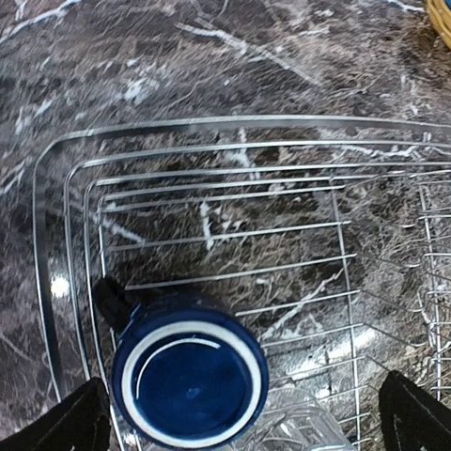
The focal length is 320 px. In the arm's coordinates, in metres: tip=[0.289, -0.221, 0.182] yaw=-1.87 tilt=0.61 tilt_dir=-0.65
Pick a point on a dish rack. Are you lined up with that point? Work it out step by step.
Dish rack: at (370, 244)
Spot straight below the gripper: (216, 355)
Error right in the image ≈ 0.170 m
Error up in the image ≈ 0.066 m
Image right, in the arm's axes = (cos(yaw), sin(yaw)) = (cos(-1.87), sin(-1.87)) = (-0.295, -0.956)
Image up, in the arm's axes = (-sin(yaw), cos(yaw)) = (0.956, -0.295)
Move = error right * image right + error up * image up = 0.170 * (-0.295, -0.956) + 0.066 * (0.956, -0.295) = (0.013, -0.182) m
New position = tip + move = (0.289, -0.221) + (0.013, -0.182) = (0.302, -0.403) m
Distance to move = sqrt(0.013^2 + (-0.182)^2) = 0.182 m
Lined up (within 0.02 m)? 0.182 >= 0.02, so no
